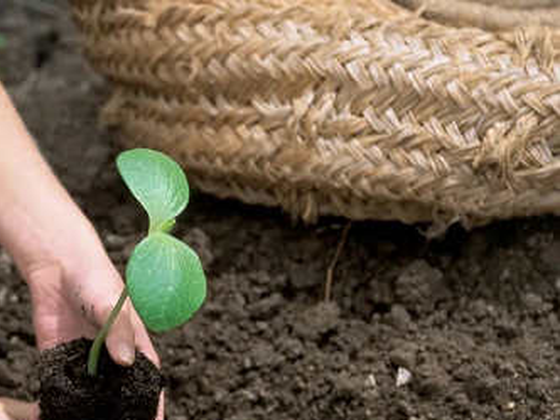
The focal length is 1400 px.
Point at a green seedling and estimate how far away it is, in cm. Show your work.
Position in the image: (159, 252)
Opposite edges: (154, 331), (161, 154)
Span in pixels = sqrt((161 - 154)**2 + (331 - 154)**2) = 177 px
Physical span ~ 12.5 cm
Distance = focal length * physical span / span in pixels = 1400 * 12.5 / 177 = 98.9 cm
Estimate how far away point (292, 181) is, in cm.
137.3
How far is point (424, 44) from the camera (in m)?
1.32
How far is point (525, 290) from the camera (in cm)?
135.9
